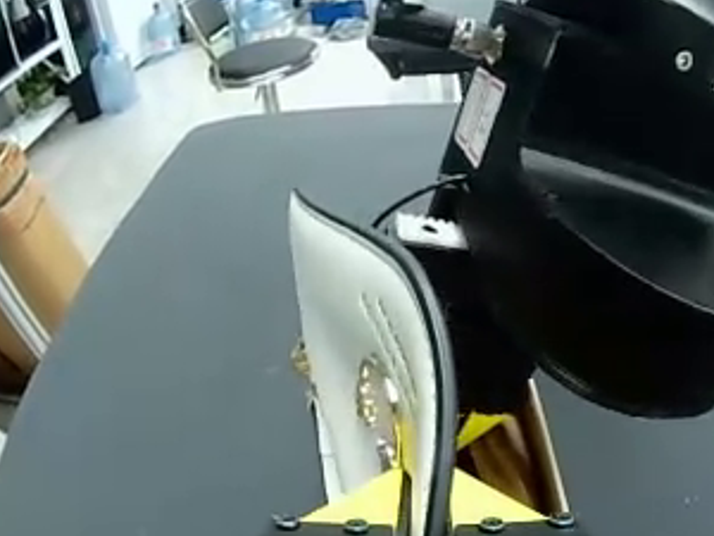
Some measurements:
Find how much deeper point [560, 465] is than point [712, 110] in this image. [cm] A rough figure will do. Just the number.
18

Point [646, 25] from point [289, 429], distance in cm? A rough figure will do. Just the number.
31

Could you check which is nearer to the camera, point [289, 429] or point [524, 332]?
point [524, 332]

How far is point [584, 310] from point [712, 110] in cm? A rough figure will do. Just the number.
7

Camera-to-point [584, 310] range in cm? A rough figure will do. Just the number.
9

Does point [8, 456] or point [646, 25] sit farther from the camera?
point [8, 456]

